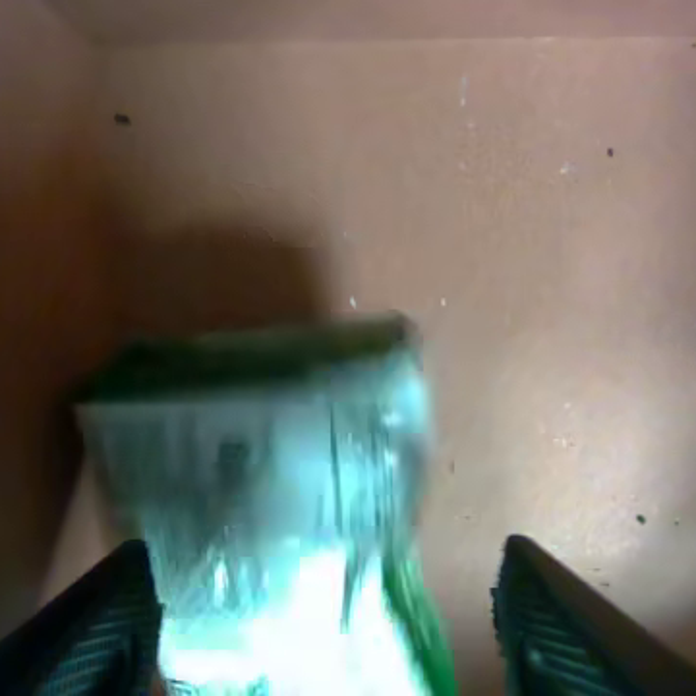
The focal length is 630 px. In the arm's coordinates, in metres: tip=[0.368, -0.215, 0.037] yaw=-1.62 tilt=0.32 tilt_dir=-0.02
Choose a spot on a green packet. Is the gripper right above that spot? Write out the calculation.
Green packet: at (263, 464)
Spot straight below the gripper: (326, 544)
Gap right in the picture: about -0.010 m
Gap up in the picture: about 0.015 m
Picture right, in the arm's axes = (cos(yaw), sin(yaw)) = (cos(-1.62), sin(-1.62)) = (-0.049, -0.999)
Picture up, in the arm's axes = (-sin(yaw), cos(yaw)) = (0.999, -0.049)
Move = gap right * picture right + gap up * picture up = -0.010 * (-0.049, -0.999) + 0.015 * (0.999, -0.049) = (0.015, 0.009) m
Target = tip + move = (0.368, -0.215) + (0.015, 0.009) = (0.383, -0.206) m
Distance to move = sqrt(0.015^2 + 0.009^2) = 0.017 m
Lined up (within 0.02 m)? 0.017 < 0.02, so yes
